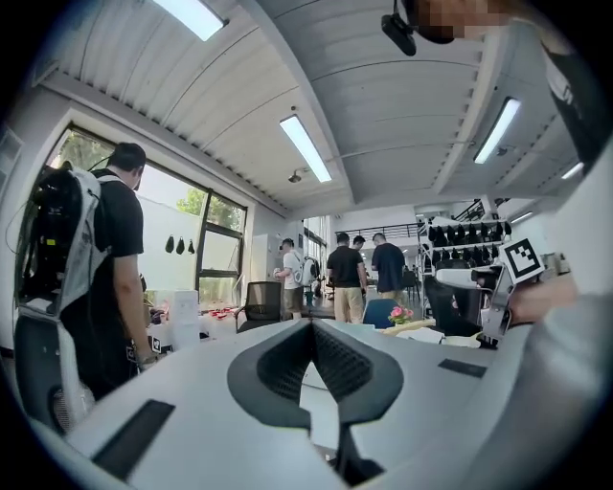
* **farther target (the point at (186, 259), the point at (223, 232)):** The point at (223, 232).
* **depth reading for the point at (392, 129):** 1.47 metres.
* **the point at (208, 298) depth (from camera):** 2.23 metres.
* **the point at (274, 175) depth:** 2.58 metres.
